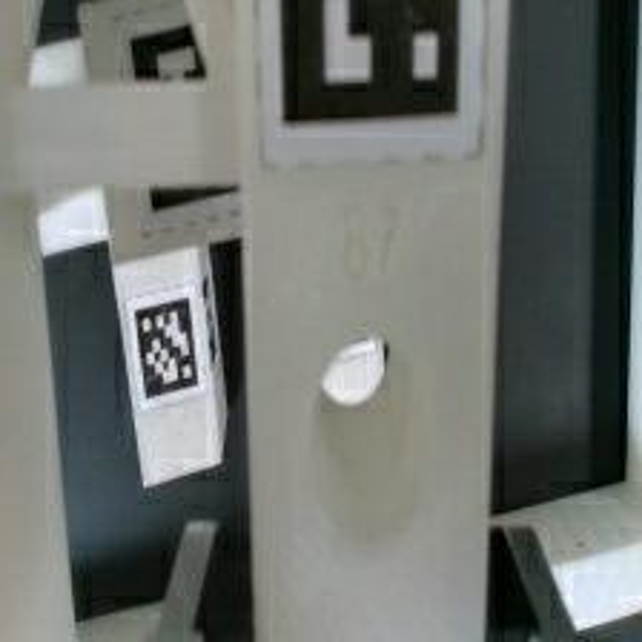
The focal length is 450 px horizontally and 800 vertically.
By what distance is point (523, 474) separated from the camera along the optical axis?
0.741 ft

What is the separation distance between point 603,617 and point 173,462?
0.191 m

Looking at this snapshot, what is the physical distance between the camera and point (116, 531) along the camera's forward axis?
0.212 m

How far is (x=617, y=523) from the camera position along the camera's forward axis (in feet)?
0.701

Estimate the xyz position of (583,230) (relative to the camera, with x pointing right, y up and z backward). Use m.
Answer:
(0.119, 0.022, -0.211)

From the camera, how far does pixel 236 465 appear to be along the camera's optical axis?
21.2 centimetres

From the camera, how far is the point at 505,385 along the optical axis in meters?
0.218

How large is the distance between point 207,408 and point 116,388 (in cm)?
5.5

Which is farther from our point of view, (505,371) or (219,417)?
(505,371)

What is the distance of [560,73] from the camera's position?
20.0 centimetres

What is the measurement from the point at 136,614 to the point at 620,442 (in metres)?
0.243

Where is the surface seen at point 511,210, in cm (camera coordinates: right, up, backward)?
(8.5, 2.7, -20.6)

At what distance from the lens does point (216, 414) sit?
17.9 centimetres

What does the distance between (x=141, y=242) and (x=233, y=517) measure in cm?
13.2

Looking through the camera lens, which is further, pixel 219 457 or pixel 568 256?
pixel 568 256

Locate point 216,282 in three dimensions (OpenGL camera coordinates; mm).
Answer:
(-48, 8, -200)

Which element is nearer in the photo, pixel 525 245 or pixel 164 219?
pixel 164 219

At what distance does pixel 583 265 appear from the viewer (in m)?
0.213

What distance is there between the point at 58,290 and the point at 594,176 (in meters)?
0.240

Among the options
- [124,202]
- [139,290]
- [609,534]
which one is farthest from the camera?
[609,534]

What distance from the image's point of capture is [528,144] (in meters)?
0.203

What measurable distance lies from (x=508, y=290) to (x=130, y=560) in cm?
19.2

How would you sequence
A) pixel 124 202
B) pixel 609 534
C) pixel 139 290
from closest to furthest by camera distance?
pixel 124 202
pixel 139 290
pixel 609 534
